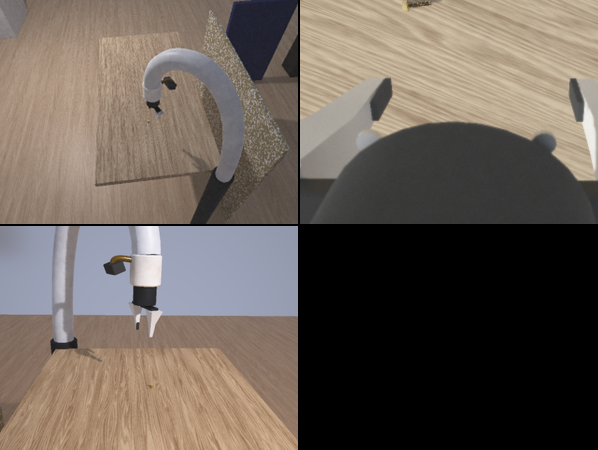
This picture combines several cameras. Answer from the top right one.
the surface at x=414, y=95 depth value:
313 millimetres.
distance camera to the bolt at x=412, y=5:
278 millimetres.
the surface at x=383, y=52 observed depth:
301 millimetres.
